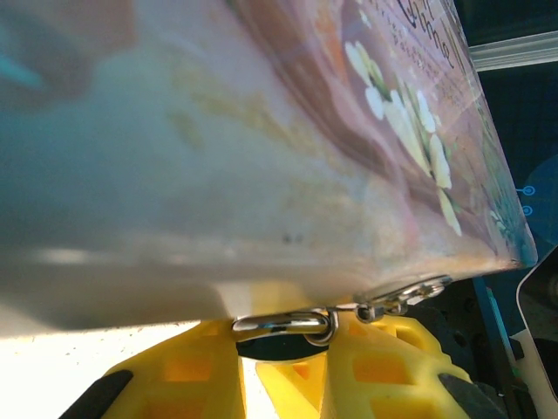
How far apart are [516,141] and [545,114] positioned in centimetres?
6.4

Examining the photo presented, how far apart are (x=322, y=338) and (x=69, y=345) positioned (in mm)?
130

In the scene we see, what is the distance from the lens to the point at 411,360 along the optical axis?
0.214 ft

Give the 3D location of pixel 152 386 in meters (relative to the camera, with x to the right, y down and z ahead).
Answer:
(-0.022, 0.030, 0.058)

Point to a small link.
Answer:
[410,291]

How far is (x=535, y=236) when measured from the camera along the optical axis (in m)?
0.58

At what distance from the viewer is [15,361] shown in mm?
134

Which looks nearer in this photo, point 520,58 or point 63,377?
point 63,377

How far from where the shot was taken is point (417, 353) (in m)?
0.07

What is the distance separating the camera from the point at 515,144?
634mm

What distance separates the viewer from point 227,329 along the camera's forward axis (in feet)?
0.25

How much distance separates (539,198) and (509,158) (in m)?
0.09

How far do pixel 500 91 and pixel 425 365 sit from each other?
783 mm

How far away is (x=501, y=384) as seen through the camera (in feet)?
0.41

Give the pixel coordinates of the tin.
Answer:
(262, 131)

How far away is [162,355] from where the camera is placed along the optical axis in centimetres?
6.8

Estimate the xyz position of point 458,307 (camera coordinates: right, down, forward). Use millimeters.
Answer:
(80, 44, 150)

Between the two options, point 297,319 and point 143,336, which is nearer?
point 297,319

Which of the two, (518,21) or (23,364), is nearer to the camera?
(23,364)
